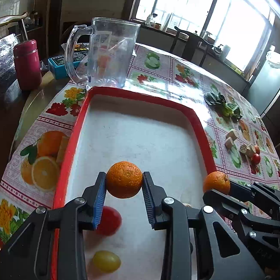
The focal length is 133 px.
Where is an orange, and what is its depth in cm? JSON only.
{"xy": [124, 179], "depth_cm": 10.4}
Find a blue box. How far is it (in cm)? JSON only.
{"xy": [59, 64], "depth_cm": 24.2}
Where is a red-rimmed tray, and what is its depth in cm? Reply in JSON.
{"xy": [199, 123], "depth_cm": 21.9}
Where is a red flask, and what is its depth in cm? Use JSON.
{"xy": [27, 64], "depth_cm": 21.4}
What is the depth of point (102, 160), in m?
0.168
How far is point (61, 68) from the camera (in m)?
0.245
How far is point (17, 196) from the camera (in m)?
0.116
